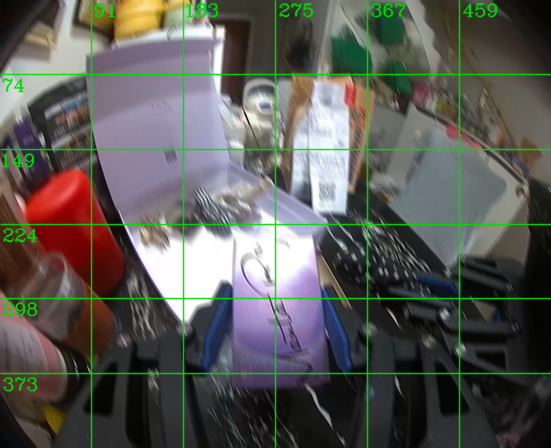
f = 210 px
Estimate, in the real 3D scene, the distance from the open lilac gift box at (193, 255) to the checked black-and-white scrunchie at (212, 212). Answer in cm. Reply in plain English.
The checked black-and-white scrunchie at (212, 212) lies at a distance from the open lilac gift box at (193, 255) of about 7.1 cm.
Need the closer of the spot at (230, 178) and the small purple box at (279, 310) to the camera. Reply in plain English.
Looking at the spot at (230, 178) and the small purple box at (279, 310), the camera sits closer to the small purple box at (279, 310).
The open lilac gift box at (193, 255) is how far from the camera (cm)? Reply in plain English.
As far as I can tell, the open lilac gift box at (193, 255) is 28.4 cm from the camera.
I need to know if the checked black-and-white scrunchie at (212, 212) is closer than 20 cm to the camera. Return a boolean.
False
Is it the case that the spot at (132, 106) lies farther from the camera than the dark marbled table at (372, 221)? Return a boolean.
False
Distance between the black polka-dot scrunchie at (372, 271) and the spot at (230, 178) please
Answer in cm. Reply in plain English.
As the crow flies, the black polka-dot scrunchie at (372, 271) to the spot at (230, 178) is 33.4 cm.
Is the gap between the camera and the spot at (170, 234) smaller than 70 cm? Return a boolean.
True
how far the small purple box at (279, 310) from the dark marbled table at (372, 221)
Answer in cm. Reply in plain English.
The actual distance between the small purple box at (279, 310) and the dark marbled table at (372, 221) is close to 35.8 cm.
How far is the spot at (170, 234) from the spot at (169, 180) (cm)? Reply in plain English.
Straight-line distance, the spot at (170, 234) to the spot at (169, 180): 8.7 cm.
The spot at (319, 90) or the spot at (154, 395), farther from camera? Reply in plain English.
Seen from the camera, of the spot at (319, 90) and the spot at (154, 395) the further one is the spot at (319, 90).
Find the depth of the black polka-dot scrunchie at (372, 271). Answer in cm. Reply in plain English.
The image puts the black polka-dot scrunchie at (372, 271) at a depth of 12.6 cm.
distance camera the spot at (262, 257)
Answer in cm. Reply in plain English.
Looking through the camera, the spot at (262, 257) is about 12.4 cm away.
